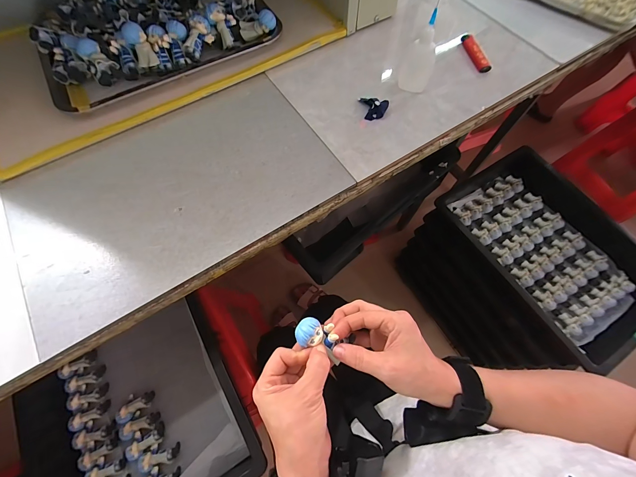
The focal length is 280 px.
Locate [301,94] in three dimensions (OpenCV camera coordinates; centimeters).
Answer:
(-2.5, -22.1, 43.6)

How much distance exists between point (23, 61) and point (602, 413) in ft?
2.73

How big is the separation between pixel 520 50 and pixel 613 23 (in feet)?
0.55

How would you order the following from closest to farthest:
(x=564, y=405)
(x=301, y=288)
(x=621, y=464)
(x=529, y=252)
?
(x=621, y=464)
(x=564, y=405)
(x=529, y=252)
(x=301, y=288)

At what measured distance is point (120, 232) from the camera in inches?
13.68

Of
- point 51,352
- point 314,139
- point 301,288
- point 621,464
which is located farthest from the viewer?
point 301,288

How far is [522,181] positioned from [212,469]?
92.1 cm

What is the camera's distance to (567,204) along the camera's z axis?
68.5 centimetres

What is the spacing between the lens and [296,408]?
23.5cm

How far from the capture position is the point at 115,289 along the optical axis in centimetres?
32.0

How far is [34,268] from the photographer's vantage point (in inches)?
13.00

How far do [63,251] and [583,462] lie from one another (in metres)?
0.52

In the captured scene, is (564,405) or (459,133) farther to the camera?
(459,133)

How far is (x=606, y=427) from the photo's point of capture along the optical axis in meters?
0.24

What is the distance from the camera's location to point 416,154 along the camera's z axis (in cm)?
40.0

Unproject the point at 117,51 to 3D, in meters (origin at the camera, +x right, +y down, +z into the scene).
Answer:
(-0.283, -0.264, 0.403)

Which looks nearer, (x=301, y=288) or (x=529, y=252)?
(x=529, y=252)

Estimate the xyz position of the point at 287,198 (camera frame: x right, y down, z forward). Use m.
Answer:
(-0.039, -0.051, 0.364)

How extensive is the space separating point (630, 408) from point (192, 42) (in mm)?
652

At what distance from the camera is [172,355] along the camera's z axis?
22.10 inches

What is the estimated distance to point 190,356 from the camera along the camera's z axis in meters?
0.57

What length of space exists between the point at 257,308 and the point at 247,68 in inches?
30.70

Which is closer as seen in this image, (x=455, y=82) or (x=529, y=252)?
(x=455, y=82)
